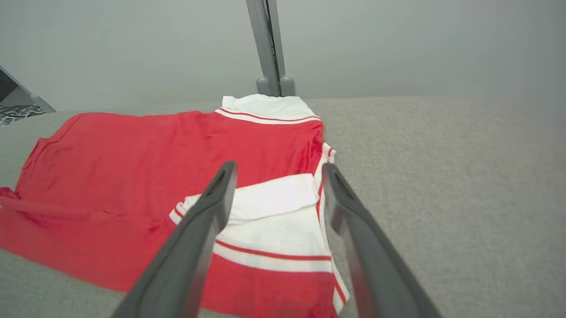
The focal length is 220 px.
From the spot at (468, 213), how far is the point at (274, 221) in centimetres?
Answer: Approximately 17.6 centimeters.
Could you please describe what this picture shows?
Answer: A red and white garment lies spread on a grey surface in front of a pale wall, with two grey gripper fingers in the foreground.
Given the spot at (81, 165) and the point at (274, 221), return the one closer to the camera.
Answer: The point at (274, 221).
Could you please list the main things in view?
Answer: Cloth garment, gripper fingers, grey surface, pale wall
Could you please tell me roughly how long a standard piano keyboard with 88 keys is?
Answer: A standard 88-key piano keyboard is roughly 1.2 metres long.
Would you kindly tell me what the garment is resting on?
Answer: The garment is lying on a grey surface.
